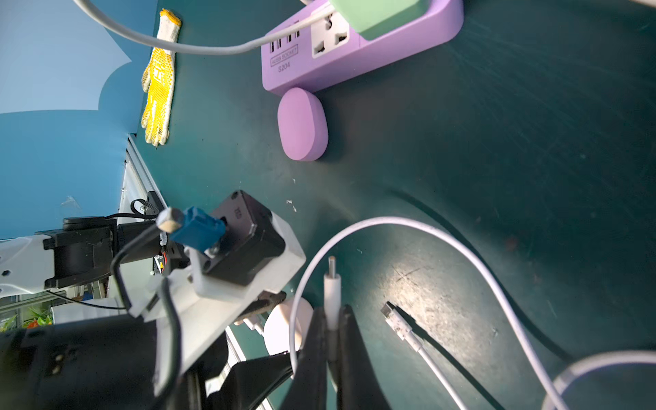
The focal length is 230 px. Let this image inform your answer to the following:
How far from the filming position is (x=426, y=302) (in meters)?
0.158

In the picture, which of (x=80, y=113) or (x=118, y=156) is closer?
(x=80, y=113)

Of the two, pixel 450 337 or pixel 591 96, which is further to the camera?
pixel 450 337

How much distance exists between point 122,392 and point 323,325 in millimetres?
98

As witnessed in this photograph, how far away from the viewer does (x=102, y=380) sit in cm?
10.0

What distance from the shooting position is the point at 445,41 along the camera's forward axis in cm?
15.0

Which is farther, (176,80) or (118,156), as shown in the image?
(118,156)

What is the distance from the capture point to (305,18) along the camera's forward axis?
0.182 meters

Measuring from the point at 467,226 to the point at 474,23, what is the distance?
0.379 feet

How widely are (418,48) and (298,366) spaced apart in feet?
0.590

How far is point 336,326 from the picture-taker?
0.283ft

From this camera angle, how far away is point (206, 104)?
0.341 metres

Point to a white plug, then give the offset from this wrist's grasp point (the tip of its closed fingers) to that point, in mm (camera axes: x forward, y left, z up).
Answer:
(332,281), offset (-5, -1, 18)

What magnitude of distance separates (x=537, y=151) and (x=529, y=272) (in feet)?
0.202

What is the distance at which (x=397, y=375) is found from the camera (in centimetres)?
17.1

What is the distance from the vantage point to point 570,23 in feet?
0.379

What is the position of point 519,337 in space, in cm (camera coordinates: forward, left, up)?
(12.7, -10.5, -7.5)

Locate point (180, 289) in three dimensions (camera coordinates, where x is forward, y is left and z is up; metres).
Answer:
(0.125, 0.081, -0.050)
